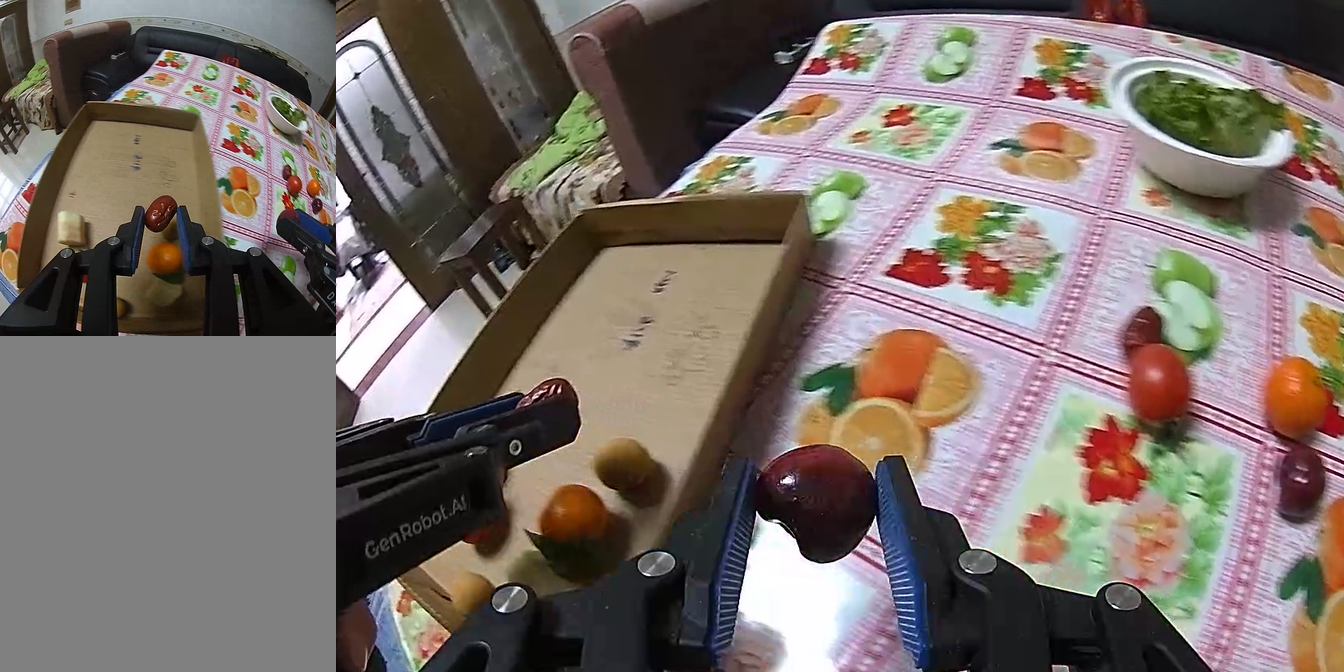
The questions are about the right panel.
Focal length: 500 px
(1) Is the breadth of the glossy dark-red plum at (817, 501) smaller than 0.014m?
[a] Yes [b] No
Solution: [b]
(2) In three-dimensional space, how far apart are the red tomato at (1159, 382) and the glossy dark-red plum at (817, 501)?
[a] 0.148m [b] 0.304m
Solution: [a]
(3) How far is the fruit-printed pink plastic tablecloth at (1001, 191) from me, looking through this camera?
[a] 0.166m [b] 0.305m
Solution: [b]
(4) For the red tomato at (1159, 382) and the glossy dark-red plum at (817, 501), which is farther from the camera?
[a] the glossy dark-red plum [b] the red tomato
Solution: [b]
